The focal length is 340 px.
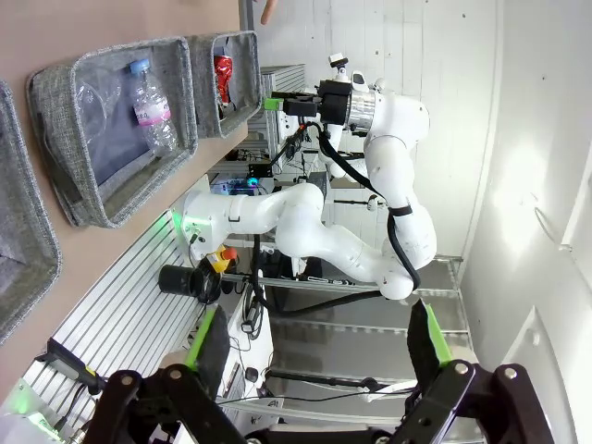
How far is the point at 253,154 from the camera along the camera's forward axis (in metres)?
2.279

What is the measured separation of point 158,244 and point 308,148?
1.813m

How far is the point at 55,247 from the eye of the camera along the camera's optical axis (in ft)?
0.938

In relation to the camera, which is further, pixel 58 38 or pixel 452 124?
pixel 452 124

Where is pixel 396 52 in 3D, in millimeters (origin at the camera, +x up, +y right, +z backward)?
(1757, 957, -2938)

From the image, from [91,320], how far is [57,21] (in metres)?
0.558

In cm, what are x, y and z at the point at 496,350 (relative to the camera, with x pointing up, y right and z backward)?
(-107.0, 172.6, -247.6)

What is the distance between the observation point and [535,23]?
5.879 feet

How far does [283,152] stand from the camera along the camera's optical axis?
2033mm

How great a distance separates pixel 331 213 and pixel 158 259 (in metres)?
3.154

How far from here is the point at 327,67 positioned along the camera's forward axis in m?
3.226

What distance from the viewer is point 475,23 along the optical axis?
99.27 inches

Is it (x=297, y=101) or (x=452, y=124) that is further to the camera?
(x=452, y=124)

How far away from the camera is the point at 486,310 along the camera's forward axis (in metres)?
2.874

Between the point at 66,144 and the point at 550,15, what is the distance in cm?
276.2

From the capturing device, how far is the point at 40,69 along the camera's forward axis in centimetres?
28.9

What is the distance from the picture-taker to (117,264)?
669mm

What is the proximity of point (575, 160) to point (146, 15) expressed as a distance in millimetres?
2209

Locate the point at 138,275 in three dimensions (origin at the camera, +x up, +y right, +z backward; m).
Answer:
(-0.114, -0.398, -0.755)

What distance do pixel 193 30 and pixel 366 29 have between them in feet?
9.508

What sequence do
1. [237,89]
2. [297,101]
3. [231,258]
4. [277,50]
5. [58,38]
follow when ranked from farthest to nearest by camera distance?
[277,50]
[231,258]
[237,89]
[297,101]
[58,38]

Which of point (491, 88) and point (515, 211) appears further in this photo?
point (491, 88)

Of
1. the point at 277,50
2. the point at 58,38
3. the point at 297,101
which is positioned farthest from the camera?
the point at 277,50
